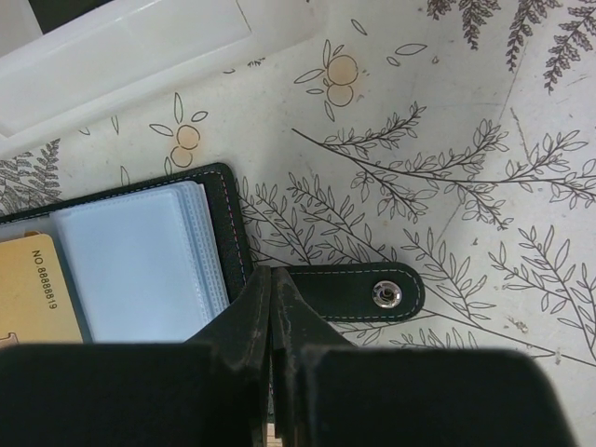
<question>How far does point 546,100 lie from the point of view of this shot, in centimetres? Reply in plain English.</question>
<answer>The z-distance from the camera to point 546,100 is 12.5 cm.</answer>
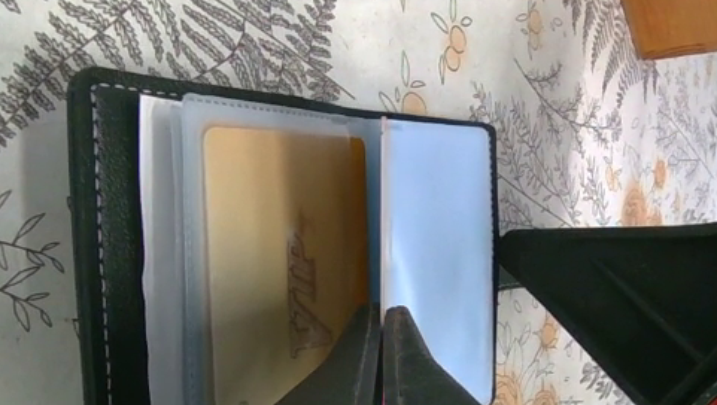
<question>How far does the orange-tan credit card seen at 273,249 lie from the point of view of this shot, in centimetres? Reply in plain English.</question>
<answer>The z-distance from the camera to the orange-tan credit card seen at 273,249 is 13.7 cm.</answer>
